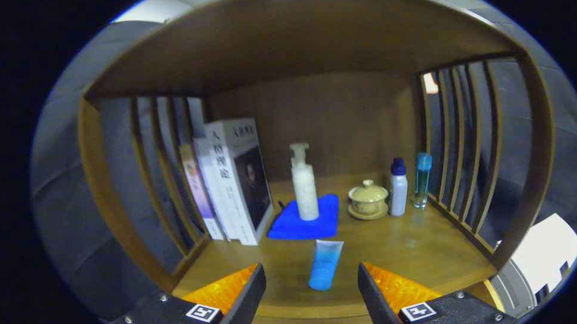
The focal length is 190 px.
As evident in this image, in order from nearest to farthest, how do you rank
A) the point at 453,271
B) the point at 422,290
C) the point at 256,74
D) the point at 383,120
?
the point at 422,290 → the point at 453,271 → the point at 256,74 → the point at 383,120

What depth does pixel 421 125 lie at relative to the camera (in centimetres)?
39.7

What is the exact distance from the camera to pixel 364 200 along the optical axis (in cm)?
35.4

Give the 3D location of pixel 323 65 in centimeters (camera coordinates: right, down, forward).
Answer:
(6.0, -22.0, 33.4)

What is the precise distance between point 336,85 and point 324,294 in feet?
1.525

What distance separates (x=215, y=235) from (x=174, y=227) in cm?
11.1

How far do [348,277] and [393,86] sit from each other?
0.470 metres

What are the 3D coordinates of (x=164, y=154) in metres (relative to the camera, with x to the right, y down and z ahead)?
(-0.222, -0.023, 0.298)

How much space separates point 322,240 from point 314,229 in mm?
26

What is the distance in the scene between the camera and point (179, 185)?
12.98 inches

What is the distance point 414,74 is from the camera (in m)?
0.355

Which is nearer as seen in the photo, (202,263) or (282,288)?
(282,288)

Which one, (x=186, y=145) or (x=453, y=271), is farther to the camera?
(x=186, y=145)

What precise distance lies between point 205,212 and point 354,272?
1.001 feet

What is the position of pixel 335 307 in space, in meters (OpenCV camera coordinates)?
(0.054, 0.212, 0.175)

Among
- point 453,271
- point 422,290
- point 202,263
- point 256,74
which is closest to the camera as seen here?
point 422,290

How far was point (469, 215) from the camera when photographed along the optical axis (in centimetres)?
23.3

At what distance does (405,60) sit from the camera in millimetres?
268

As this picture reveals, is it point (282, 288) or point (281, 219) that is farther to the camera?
point (281, 219)

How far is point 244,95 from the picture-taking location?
0.440 m

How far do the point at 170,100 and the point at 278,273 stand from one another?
16.20 inches

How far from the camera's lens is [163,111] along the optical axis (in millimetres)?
303

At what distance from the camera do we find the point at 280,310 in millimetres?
186
